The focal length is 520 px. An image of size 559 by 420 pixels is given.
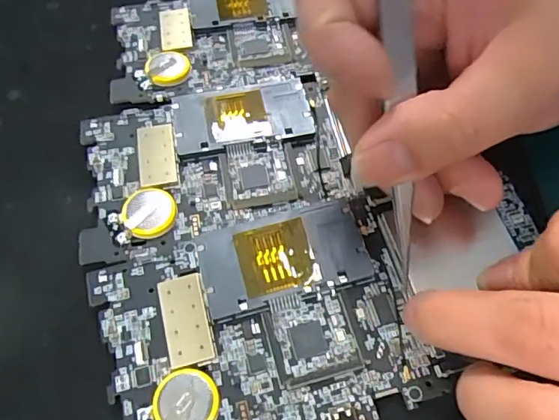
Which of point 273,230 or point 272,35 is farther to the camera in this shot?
point 272,35

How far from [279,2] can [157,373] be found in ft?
0.608

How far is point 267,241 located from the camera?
185mm

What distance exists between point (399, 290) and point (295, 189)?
5.6 cm

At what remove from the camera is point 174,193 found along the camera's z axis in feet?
0.669

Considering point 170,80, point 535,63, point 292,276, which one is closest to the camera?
point 535,63

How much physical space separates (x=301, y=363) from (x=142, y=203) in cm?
8.4

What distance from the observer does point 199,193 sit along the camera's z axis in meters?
0.204

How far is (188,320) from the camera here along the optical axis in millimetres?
171

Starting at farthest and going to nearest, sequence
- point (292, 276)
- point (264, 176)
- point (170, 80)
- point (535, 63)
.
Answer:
point (170, 80), point (264, 176), point (292, 276), point (535, 63)

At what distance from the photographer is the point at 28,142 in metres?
0.222

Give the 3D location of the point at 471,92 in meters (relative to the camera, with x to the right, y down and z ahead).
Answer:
(0.053, -0.032, 0.144)

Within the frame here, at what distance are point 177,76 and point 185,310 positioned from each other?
111 mm

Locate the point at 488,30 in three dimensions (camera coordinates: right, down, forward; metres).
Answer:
(0.060, -0.052, 0.150)

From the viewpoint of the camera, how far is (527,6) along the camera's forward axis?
0.482ft

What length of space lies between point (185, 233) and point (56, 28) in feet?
0.458

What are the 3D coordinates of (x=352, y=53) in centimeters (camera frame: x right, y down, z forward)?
(2.0, -4.3, 14.3)

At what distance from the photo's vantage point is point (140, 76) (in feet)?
0.775

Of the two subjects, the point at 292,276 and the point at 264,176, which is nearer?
the point at 292,276

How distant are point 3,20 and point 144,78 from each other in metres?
0.085

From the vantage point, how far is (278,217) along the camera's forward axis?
189mm

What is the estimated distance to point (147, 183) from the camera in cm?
20.3

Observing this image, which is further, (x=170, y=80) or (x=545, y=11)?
(x=170, y=80)
